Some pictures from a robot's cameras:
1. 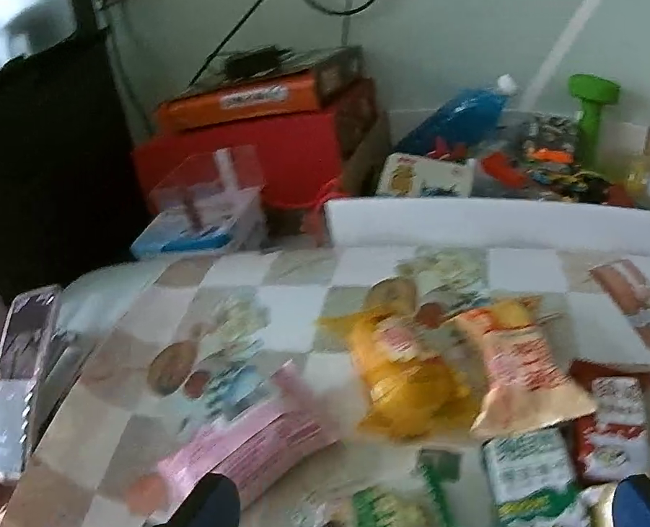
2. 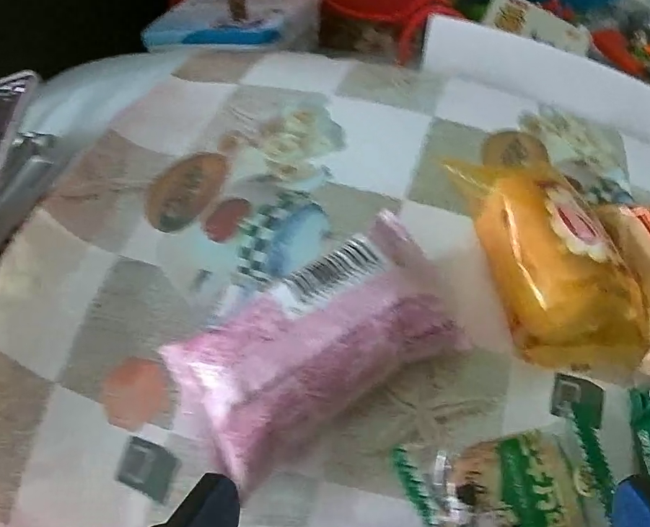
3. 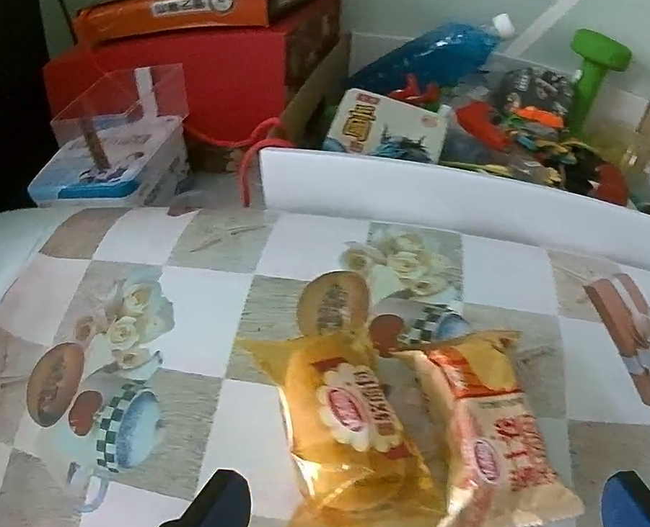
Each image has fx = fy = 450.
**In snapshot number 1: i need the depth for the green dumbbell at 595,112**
50.2 centimetres

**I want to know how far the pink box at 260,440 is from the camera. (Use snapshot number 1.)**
21.3 centimetres

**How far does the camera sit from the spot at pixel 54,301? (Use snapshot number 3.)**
25.6 centimetres

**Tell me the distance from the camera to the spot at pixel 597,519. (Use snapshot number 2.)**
11.0 centimetres

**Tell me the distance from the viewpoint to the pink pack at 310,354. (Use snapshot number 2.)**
13.1 centimetres

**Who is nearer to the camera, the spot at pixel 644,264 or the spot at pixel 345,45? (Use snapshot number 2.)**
the spot at pixel 644,264

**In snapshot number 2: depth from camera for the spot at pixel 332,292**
14.2 centimetres

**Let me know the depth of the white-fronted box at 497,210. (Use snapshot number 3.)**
28.9 centimetres

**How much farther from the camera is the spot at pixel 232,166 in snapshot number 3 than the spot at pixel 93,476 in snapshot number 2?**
32.7 centimetres

